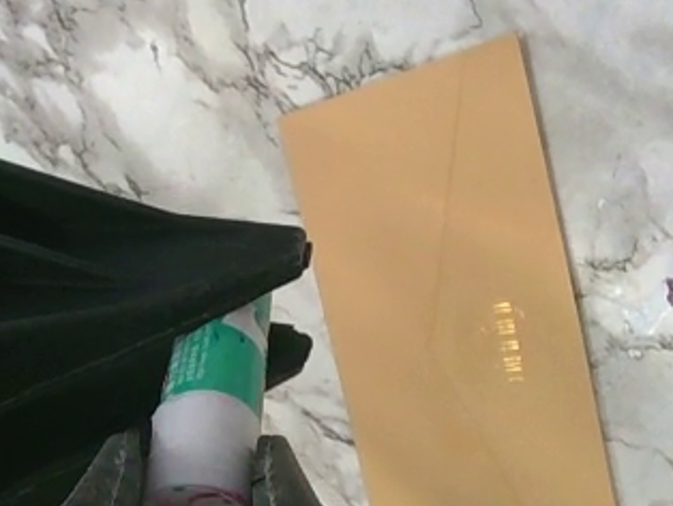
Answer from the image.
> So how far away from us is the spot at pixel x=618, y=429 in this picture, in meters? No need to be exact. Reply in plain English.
The distance between the lens and the spot at pixel x=618, y=429 is 0.32 m.
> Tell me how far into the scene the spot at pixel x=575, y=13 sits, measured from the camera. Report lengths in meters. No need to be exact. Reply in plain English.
Judging by eye, the spot at pixel x=575, y=13 is 0.31 m from the camera.
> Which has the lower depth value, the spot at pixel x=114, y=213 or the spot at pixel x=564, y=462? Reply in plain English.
In the depth comparison of the spot at pixel x=114, y=213 and the spot at pixel x=564, y=462, the closer one is the spot at pixel x=114, y=213.
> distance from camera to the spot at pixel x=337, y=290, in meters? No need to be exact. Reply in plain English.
The camera is separated from the spot at pixel x=337, y=290 by 0.37 m.
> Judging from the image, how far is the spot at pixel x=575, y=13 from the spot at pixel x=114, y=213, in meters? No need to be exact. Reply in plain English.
The spot at pixel x=575, y=13 and the spot at pixel x=114, y=213 sit about 0.20 m from each other.
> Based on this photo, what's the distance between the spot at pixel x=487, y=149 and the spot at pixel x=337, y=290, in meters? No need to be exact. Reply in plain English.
The spot at pixel x=487, y=149 and the spot at pixel x=337, y=290 sit about 0.09 m from each other.
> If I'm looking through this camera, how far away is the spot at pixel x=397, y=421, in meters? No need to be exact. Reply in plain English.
From the viewpoint of this photo, the spot at pixel x=397, y=421 is 0.37 m away.
